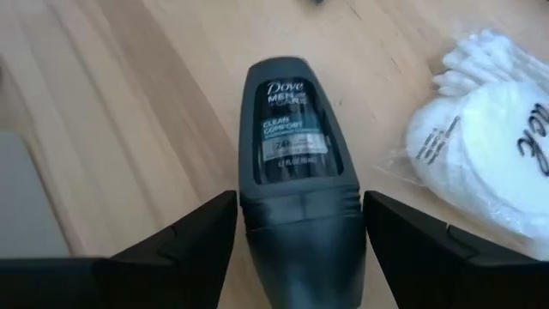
Comparing the spot at pixel (494,88) and the dark oval deodorant at (295,147), the more distant object is the spot at pixel (494,88).
Going straight from the spot at pixel (184,67) to the dark oval deodorant at (295,147) covers 9 centimetres.
Of the spot at pixel (521,130) and the spot at pixel (432,93), the camera is closer to the spot at pixel (521,130).
The distance from the camera to the spot at pixel (90,33) is 16 centimetres.
The depth at the spot at pixel (34,144) is 15 centimetres.
